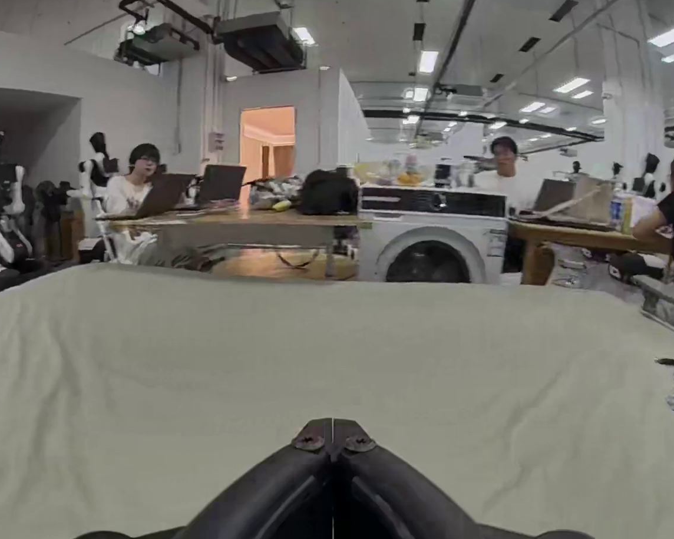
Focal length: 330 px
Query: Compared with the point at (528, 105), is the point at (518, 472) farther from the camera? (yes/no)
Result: No
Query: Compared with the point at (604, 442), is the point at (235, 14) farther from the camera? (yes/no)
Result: Yes
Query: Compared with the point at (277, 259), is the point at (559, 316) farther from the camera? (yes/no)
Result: No
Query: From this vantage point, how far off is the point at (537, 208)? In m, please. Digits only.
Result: 1.45
